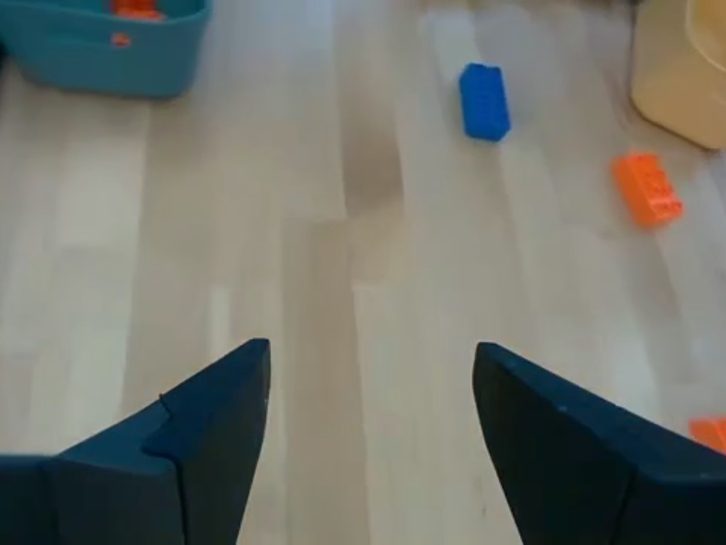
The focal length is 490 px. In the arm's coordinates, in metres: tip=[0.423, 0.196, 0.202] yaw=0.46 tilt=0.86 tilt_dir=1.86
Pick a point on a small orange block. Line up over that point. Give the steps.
Small orange block: pixel (649, 196)
Spot straight below the gripper: (282, 472)
Gap right in the image ≈ 0.300 m
Gap up in the image ≈ 0.223 m
Image right, in the arm's axes = (cos(yaw), sin(yaw)) = (cos(0.46), sin(0.46)) = (0.896, 0.444)
Image up, in the arm's axes = (-sin(yaw), cos(yaw)) = (-0.444, 0.896)
Move = gap right × image right + gap up × image up = 0.300 × (0.896, 0.444) + 0.223 × (-0.444, 0.896) = (0.170, 0.333) m
Goal = tip + move = (0.423, 0.196) + (0.170, 0.333) = (0.593, 0.529) m
Distance to move = √(0.170² + 0.333²) = 0.374 m
Lined up before moving (within 0.02 m)? 0.374 ≥ 0.02, so no
